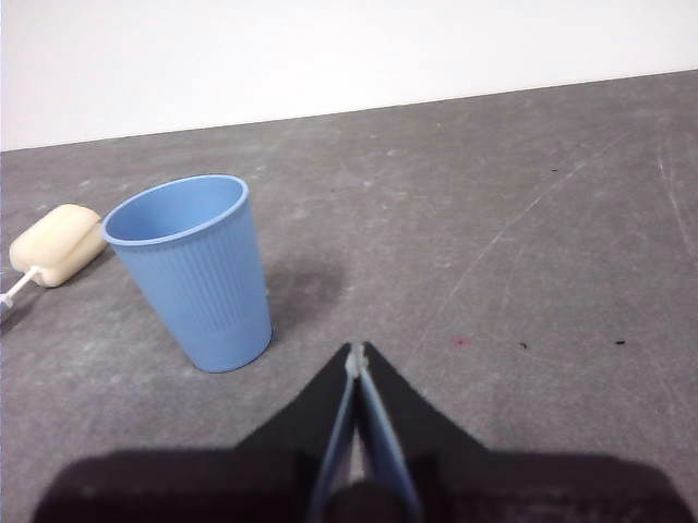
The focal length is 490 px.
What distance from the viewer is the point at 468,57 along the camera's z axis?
27.04 inches

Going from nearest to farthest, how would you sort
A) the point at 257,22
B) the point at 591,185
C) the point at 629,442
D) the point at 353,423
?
the point at 353,423 < the point at 629,442 < the point at 591,185 < the point at 257,22

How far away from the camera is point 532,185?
1.489 feet

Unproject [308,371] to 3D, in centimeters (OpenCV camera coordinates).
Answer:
(-3.1, 6.9, 30.3)

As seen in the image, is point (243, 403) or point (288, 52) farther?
point (288, 52)

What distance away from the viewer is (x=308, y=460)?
0.198 feet

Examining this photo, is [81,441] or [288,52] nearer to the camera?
[81,441]

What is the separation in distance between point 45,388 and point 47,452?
0.202 ft

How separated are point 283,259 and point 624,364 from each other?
264mm

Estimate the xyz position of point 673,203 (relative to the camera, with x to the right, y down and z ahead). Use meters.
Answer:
(0.249, -0.045, 0.390)

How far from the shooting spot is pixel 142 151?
29.09 inches

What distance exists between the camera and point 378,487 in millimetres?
64

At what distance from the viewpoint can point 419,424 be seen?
77 millimetres

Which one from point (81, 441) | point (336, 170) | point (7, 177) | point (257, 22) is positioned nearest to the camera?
point (81, 441)

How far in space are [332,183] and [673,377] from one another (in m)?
0.370

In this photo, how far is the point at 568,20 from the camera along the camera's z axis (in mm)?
644

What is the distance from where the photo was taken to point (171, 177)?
0.630 m

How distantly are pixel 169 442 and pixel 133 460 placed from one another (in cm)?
25.8

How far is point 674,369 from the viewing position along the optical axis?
0.258 metres

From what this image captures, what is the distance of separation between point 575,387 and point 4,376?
1.224 ft

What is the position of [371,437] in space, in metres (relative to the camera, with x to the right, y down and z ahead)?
(0.003, 0.035, 0.096)

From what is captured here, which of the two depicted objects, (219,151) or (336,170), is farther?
(219,151)

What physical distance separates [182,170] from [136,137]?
233 mm
